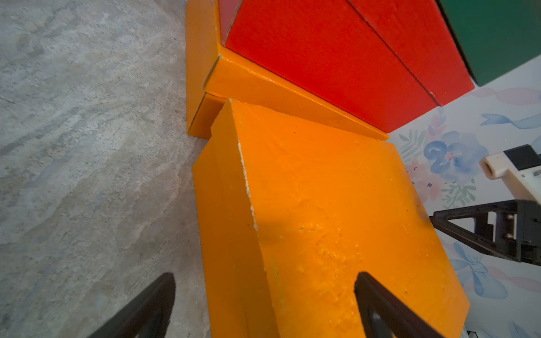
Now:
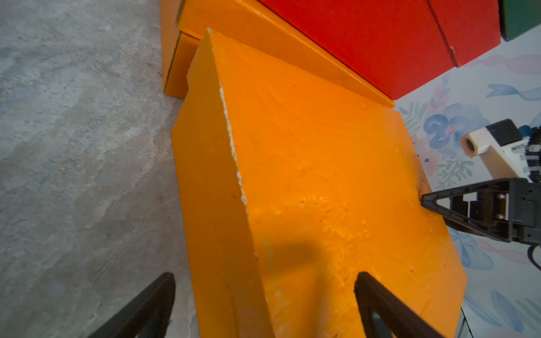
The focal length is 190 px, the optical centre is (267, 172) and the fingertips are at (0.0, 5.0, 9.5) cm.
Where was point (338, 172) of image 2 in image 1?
[334, 202]
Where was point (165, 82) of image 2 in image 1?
[189, 126]
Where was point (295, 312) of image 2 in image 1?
[296, 318]
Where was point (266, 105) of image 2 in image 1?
[273, 151]
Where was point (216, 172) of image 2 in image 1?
[234, 204]
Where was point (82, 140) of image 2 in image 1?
[125, 175]
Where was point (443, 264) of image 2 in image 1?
[441, 288]
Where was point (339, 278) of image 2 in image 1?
[333, 293]
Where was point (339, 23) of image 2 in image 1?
[332, 79]
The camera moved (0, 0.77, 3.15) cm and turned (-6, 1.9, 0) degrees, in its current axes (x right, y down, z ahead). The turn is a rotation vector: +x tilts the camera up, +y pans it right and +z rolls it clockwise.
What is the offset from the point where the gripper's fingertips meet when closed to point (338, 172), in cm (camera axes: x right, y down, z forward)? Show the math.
Match in image 1: (334, 202)
Lens distortion: small
Corrected for the turn = (334, 202) rotated by (6, -1.9, 0) degrees = (326, 182)
Parallax in x = 326 − 338 = -12 px
Pixels from centre = 326 − 267 = 59 px
Depth = (focal length × move right − pixels from centre × move ahead) / parallax = (190 × 0 − 59 × 3.15) / (-12) = (0 − 185.85) / (-12) = -185.85 / (-12) = 15.5 cm
Right of the camera = (x − centre x) × depth / focal length = (338 − 267) × 15.5 / 190 = 5.8 cm
Down from the camera = (y − centre y) × depth / focal length = (172 − 172) × 15.5 / 190 = 0.0 cm
Offset = (right, down, depth) − fingertips = (5.8, 0.0, 15.5) − (0.0, 5.0, 9.5) = (5.8, -5.0, 6.0) cm
Between the fingers? no
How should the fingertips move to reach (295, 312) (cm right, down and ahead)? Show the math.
Match in image 1: (296, 318)
Lens distortion: small, but non-square pixels can throw off triangulation
Estimated depth ≈ 8.8 cm
Right of the camera ≈ 1.3 cm
Down from the camera ≈ 6.1 cm
Offset = (right, down, depth) − fingertips = (1.3, 6.1, 8.8) − (0.0, 5.0, 9.5) = (1.3, 1.1, -0.7) cm
Between the fingers? yes
